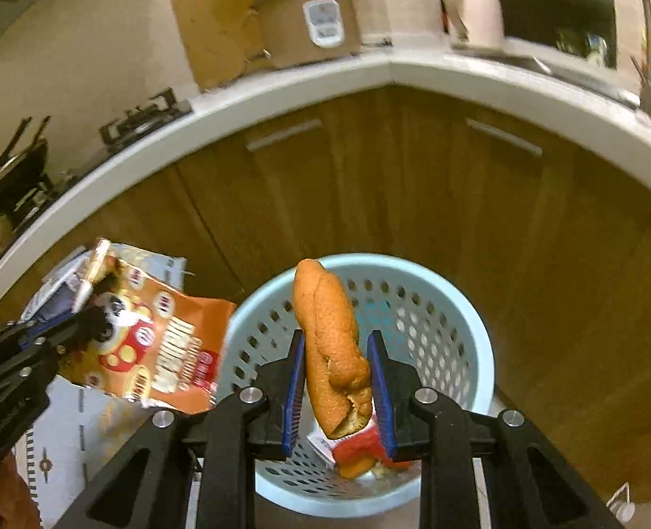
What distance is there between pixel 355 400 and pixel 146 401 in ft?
0.409

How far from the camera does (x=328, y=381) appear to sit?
0.327 feet

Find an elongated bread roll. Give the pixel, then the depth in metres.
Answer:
(333,342), 0.104 metres

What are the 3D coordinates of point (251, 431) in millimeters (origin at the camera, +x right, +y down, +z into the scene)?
(-20, 44, 66)

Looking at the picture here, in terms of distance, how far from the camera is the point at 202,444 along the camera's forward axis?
0.206 ft

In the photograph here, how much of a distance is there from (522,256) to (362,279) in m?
0.315

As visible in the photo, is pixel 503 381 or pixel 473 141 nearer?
pixel 473 141

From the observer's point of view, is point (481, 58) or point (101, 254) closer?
point (101, 254)

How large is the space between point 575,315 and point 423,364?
28.5 cm

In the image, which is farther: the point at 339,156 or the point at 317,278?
the point at 339,156

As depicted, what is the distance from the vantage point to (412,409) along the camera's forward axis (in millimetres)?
73

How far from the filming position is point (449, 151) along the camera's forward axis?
1.593 feet

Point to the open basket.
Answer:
(434, 323)

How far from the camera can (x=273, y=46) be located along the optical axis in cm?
57.9

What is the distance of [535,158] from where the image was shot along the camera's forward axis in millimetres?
316

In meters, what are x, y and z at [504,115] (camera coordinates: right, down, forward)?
(0.259, -0.221, 0.326)

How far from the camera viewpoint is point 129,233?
45.3cm

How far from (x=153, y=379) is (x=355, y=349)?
0.405 feet

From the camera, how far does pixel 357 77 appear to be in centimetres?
46.5
